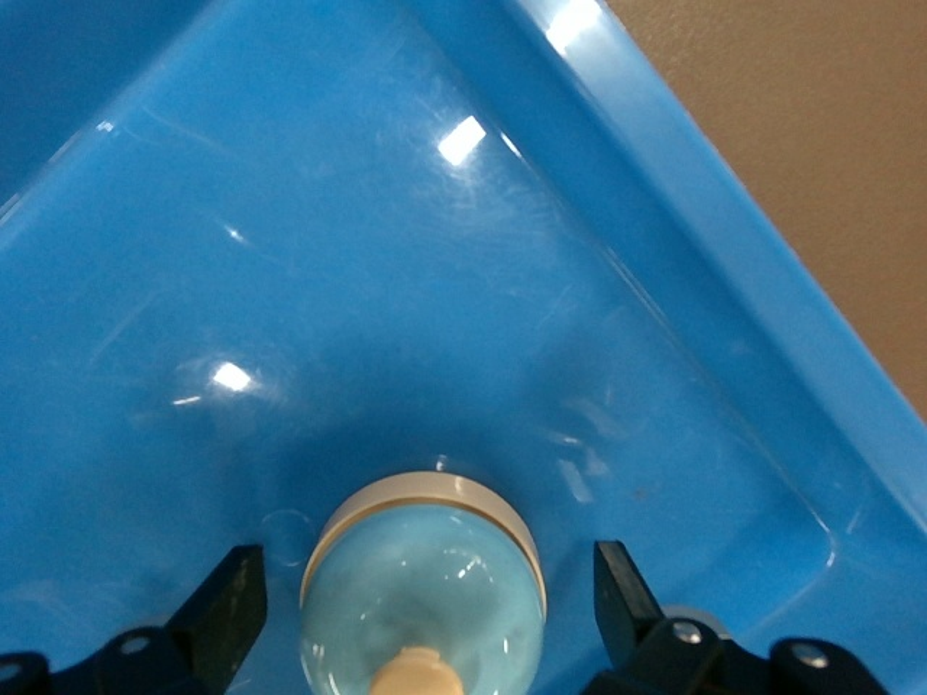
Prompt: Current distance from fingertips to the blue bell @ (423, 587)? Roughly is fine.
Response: Approx. 44 millimeters.

